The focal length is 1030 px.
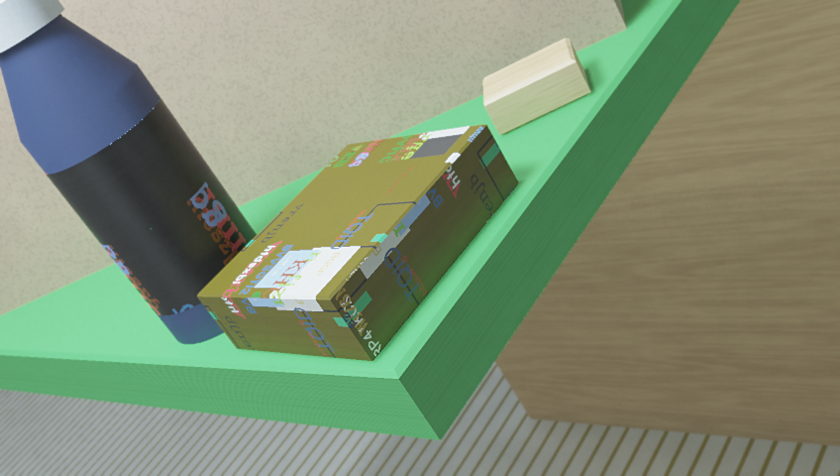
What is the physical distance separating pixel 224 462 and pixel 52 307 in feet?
4.829

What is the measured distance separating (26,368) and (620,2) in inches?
12.70

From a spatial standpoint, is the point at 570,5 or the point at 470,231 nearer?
the point at 470,231

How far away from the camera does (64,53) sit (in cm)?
34.3

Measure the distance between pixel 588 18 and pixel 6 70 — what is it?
0.743 ft

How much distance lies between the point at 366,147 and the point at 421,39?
7.4 cm

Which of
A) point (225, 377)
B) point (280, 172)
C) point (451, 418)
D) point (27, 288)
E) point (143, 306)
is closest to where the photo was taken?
point (451, 418)

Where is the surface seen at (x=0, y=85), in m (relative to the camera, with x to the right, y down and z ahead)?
(-0.191, -0.069, 0.468)

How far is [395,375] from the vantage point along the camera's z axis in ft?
0.987

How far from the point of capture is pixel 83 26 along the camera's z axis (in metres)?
0.449

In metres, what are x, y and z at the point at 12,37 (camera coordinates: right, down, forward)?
(-0.134, -0.066, 0.337)

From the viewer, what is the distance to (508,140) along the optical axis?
1.292ft

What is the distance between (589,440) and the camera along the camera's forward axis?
146.4 centimetres

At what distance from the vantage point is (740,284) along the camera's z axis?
1149 mm

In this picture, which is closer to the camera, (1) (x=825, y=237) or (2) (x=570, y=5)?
(2) (x=570, y=5)

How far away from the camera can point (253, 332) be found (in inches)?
13.62

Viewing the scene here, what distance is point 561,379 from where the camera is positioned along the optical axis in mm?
1457
